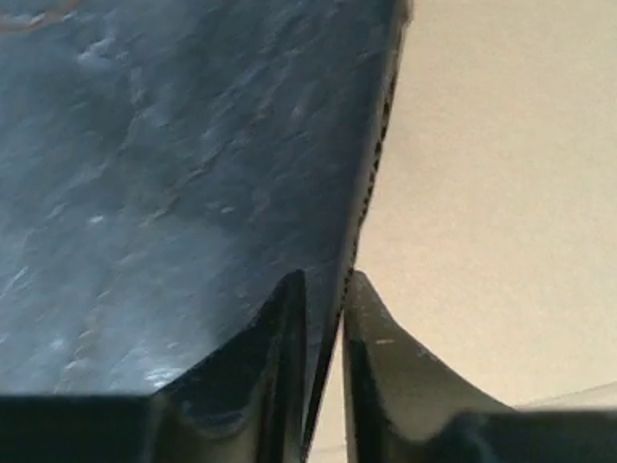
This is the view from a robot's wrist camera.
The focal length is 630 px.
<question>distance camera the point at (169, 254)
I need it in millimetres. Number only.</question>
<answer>154</answer>
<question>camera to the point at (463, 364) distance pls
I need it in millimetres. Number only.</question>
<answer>230</answer>
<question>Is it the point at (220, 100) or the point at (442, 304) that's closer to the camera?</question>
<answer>point at (220, 100)</answer>
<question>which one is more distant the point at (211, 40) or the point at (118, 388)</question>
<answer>point at (118, 388)</answer>
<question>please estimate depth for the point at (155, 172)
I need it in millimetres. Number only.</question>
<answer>138</answer>
